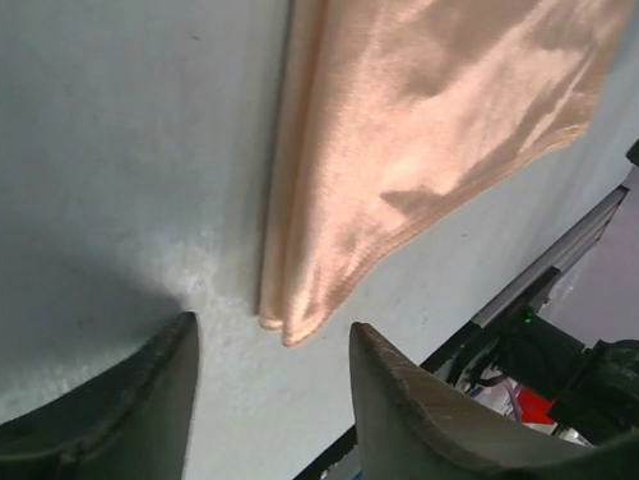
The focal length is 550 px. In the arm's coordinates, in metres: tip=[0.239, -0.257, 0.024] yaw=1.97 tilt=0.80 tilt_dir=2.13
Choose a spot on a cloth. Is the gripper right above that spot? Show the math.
Cloth: pixel (450, 51)
Spot straight below the gripper: (227, 297)
Offset right in the picture ≈ 0.094 m
Offset up in the picture ≈ 0.046 m
Picture right, in the arm's axes = (cos(yaw), sin(yaw)) = (cos(1.97), sin(1.97)) = (-0.389, 0.921)
Picture up, in the arm's axes = (-sin(yaw), cos(yaw)) = (-0.921, -0.389)
Move = offset right * picture right + offset up * picture up = 0.094 * (-0.389, 0.921) + 0.046 * (-0.921, -0.389) = (-0.079, 0.069) m
Goal = tip + move = (0.239, -0.257) + (-0.079, 0.069) = (0.160, -0.188) m
Length of the move = sqrt((-0.079)^2 + 0.069^2) = 0.105 m
Lined up (within 0.02 m)? 0.105 >= 0.02, so no
